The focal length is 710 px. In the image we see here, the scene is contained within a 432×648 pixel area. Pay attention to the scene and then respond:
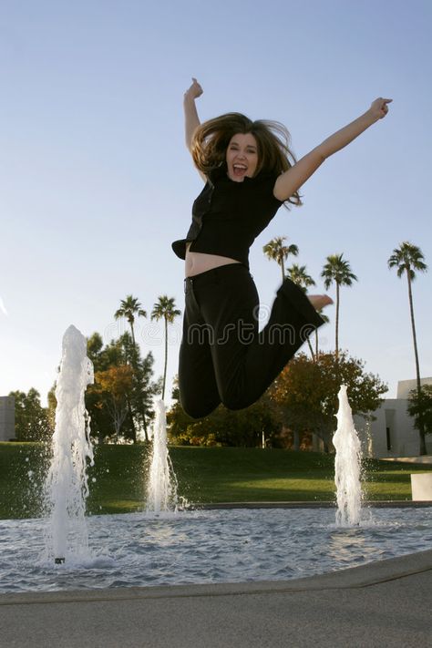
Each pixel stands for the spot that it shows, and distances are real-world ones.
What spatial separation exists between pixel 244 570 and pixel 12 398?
47.4 metres

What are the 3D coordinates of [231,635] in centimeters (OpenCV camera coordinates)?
(8, 160, 366)

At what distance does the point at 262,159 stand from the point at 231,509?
10.4 meters

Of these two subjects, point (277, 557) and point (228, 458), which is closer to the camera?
point (277, 557)

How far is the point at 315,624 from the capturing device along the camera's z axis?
152 inches

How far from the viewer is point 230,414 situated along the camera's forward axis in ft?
163

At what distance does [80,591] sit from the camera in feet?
15.3

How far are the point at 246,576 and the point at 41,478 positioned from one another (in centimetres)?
2436

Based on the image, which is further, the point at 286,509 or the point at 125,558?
the point at 286,509

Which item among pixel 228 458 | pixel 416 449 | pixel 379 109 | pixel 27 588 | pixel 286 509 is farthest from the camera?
pixel 416 449

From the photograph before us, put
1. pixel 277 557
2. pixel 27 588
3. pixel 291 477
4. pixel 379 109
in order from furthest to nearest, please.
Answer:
pixel 291 477 > pixel 277 557 > pixel 27 588 > pixel 379 109

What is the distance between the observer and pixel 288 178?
3.90 meters

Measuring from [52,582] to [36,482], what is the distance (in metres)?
21.1

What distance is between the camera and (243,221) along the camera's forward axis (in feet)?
13.4

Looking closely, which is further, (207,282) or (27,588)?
(27,588)

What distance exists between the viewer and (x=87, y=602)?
4406 mm

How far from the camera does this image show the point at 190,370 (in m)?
4.04

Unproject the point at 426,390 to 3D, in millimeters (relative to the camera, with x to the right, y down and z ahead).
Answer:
(17947, 5684, 60812)

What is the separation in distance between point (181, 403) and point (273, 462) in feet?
106

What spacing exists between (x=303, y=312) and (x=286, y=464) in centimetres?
3272

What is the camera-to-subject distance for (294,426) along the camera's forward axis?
157 ft

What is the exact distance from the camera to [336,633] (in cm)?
368

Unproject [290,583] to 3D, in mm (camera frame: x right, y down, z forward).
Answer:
(504, 1762, 4828)
